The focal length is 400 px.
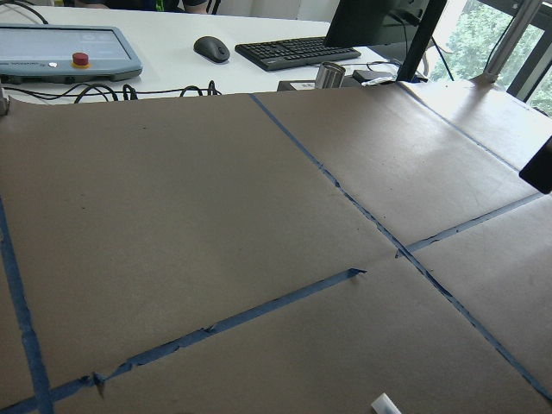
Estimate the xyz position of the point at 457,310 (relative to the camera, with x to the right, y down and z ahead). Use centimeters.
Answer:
(20.0, 11.2, 44.3)

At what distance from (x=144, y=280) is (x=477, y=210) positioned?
1.623 ft

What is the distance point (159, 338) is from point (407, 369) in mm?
225

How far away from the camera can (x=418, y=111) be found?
0.847 meters

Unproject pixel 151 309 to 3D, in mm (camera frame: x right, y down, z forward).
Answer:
(-110, 88, 354)

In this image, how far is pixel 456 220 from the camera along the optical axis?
0.576 m

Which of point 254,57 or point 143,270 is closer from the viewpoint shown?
point 143,270

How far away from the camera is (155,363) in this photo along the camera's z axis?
318 mm

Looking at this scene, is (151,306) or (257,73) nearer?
(151,306)

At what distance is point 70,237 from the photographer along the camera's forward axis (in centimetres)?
39.0

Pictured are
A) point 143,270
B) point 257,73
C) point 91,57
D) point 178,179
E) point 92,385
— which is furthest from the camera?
point 257,73

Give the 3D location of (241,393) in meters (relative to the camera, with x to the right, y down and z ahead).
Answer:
(-0.027, 0.146, 0.317)

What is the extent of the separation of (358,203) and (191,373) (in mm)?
324

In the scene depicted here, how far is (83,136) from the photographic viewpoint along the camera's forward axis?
20.13 inches

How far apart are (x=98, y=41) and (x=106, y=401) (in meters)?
0.835

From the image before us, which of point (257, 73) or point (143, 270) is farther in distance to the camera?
point (257, 73)

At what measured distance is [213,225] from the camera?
0.450 meters

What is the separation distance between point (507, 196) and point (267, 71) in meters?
0.667

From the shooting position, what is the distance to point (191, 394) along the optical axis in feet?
1.008

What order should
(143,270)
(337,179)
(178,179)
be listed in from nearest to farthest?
(143,270) < (178,179) < (337,179)

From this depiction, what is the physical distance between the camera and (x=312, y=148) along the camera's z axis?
629mm

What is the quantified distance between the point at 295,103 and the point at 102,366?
0.554m

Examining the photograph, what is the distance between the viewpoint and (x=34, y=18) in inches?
37.35
